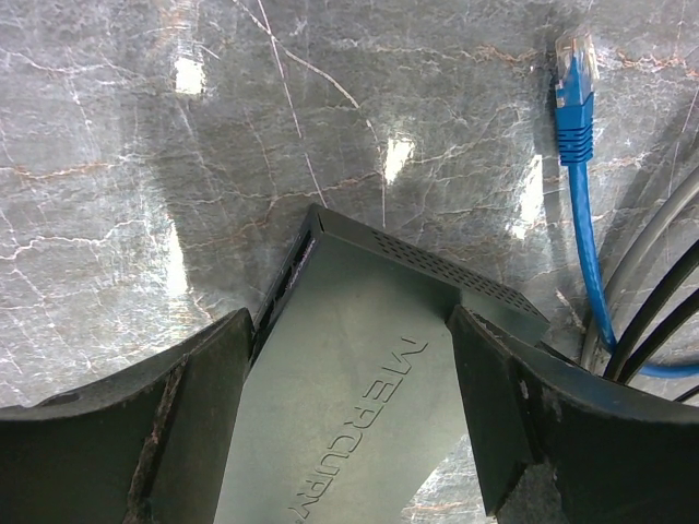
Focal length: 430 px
Query: Point (340, 156) is how far from the camera?
A. 9.7 cm
B. 14.2 cm
Result: B.
Query: I want to know how far point (418, 189) is from the camera.
A. 10.5 cm
B. 22.3 cm
C. 7.2 cm
D. 15.3 cm
Result: D.
Query: Please report the distance between the lens and point (160, 253).
A. 9.2 cm
B. 14.5 cm
Result: B.
Query: In terms of distance to the camera, which is greater: point (474, 214) or point (189, 57)?
A. point (189, 57)
B. point (474, 214)
Result: B.
Query: What distance separates point (547, 90) from the camera?
A. 29.5 cm
B. 14.5 cm
C. 10.2 cm
D. 20.7 cm
Result: B.
Query: What's the depth of point (496, 475) in this frame?
A. 6.0 cm
B. 30.3 cm
C. 17.6 cm
D. 10.3 cm
Result: D.
